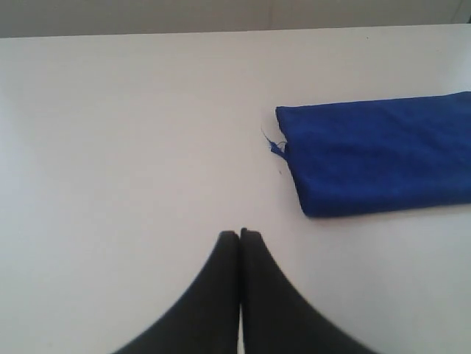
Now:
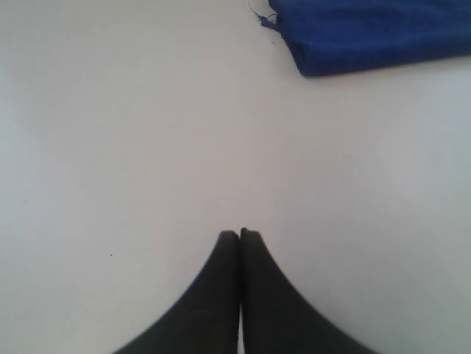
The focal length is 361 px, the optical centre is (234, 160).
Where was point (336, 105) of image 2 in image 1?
[333, 252]
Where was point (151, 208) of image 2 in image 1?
out of view
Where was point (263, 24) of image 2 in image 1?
[272, 150]
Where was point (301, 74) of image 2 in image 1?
[304, 212]
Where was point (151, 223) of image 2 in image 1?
out of view
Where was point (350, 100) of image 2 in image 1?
[346, 247]
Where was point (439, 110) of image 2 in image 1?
[424, 267]
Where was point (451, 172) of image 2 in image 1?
[430, 340]
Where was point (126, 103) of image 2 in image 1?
[146, 234]
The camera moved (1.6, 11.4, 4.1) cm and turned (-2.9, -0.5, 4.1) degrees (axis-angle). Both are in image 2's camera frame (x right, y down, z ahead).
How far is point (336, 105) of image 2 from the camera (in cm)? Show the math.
Match in image 1: (333, 252)
Lens distortion: small
Corrected for the turn = (333, 252) rotated by (2.9, 0.5, -4.1) degrees = (341, 226)
Disparity in y = 226 − 105 = 121 px
Pixels from centre = 226 − 160 = 66 px
Depth = (focal length × move down − pixels from centre × move ahead) ÷ disparity = (361 × 11.4 − 66 × 4.1) ÷ 121 = (4115.4 − 270.6) ÷ 121 = 3844.8 ÷ 121 = 31.8 cm
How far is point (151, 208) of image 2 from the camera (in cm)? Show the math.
Match in image 1: out of view, so can't triangulate
Depth ≈ 25.5 cm
